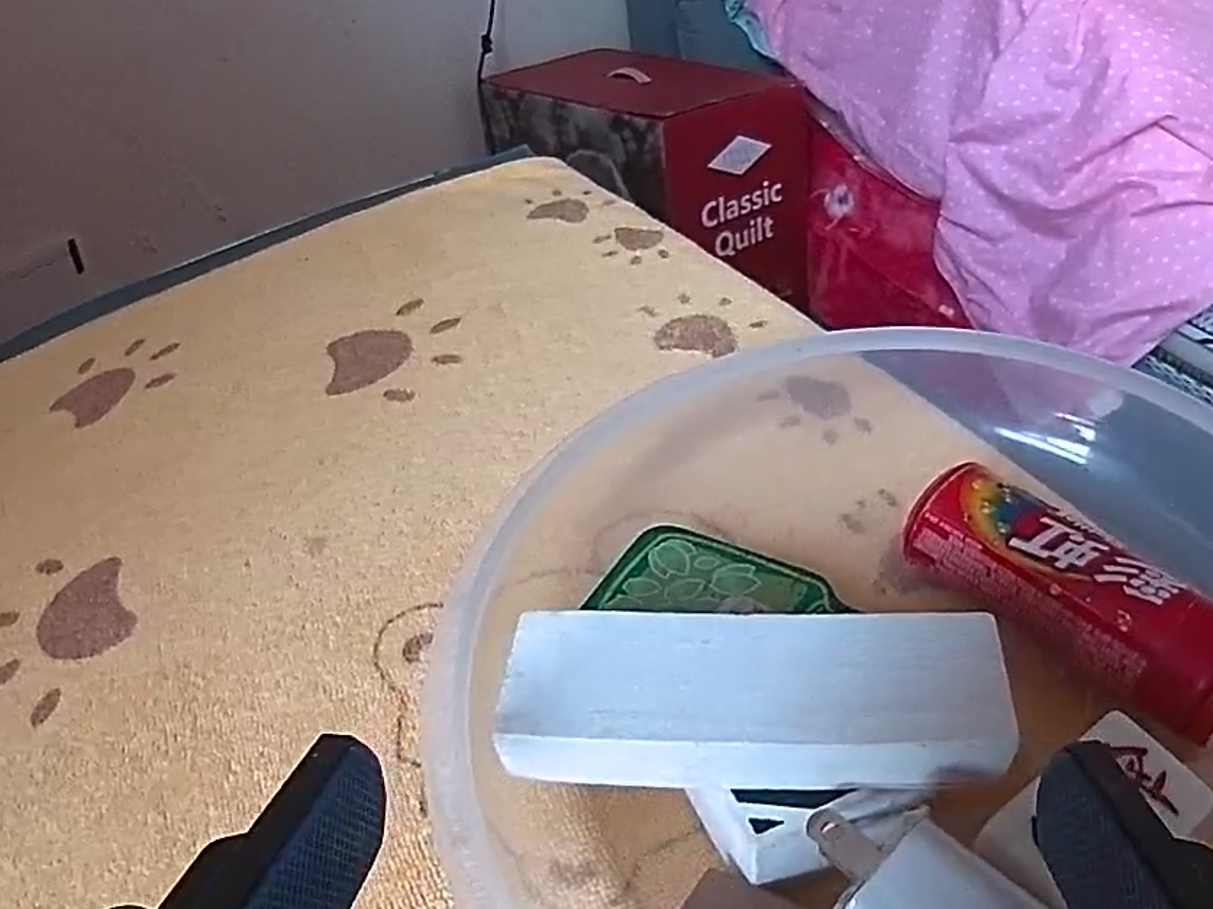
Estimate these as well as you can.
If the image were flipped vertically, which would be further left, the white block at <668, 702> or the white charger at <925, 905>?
The white block.

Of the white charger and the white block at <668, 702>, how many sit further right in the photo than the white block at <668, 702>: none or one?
One.

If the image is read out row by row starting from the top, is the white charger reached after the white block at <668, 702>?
Yes.

